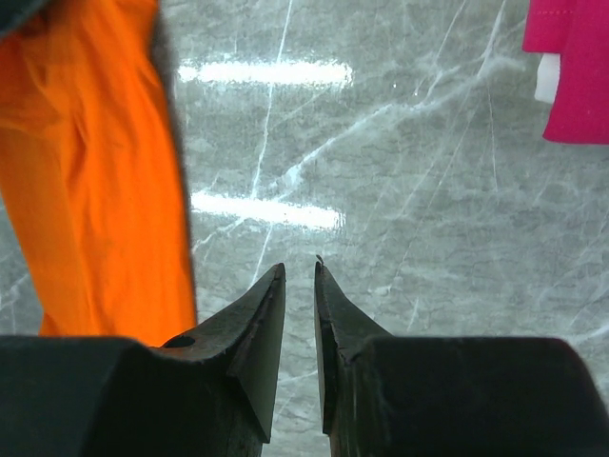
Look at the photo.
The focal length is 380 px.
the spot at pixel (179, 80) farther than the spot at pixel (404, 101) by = 4cm
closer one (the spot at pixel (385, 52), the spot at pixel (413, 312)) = the spot at pixel (385, 52)
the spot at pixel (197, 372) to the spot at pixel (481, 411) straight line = 3cm
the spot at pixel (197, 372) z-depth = 4cm
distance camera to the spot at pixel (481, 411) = 3cm
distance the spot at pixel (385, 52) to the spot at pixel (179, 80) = 15cm
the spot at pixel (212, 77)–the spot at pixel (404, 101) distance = 13cm
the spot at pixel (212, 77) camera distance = 26cm
